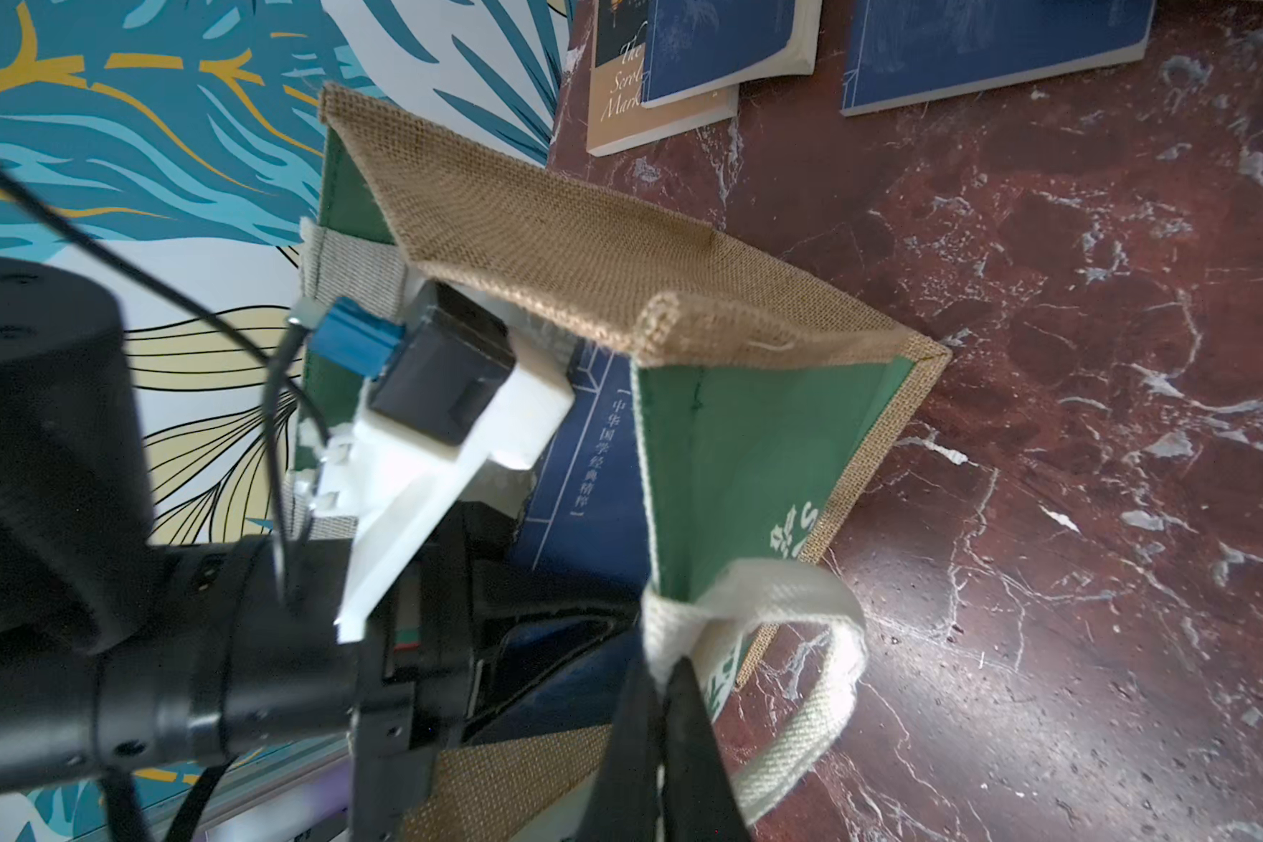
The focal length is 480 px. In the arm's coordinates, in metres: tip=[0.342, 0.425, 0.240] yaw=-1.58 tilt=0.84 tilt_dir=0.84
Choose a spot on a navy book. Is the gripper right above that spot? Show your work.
Navy book: pixel (944, 39)
Spot straight below the gripper: (921, 521)
Offset right in the image ≈ 0.020 m
Offset up in the image ≈ 0.234 m
Image right, in the arm's axes = (cos(yaw), sin(yaw)) = (cos(-1.58), sin(-1.58)) = (-0.009, -1.000)
Image up, in the arm's axes = (-sin(yaw), cos(yaw)) = (1.000, -0.009)
Move = offset right * image right + offset up * image up = 0.020 * (-0.009, -1.000) + 0.234 * (1.000, -0.009) = (0.234, -0.022) m
New position = tip + move = (0.342, 0.425) + (0.234, -0.022) = (0.576, 0.403) m
Length of the move = sqrt(0.234^2 + (-0.022)^2) = 0.235 m
Lined up (within 0.02 m)? 0.235 >= 0.02, so no
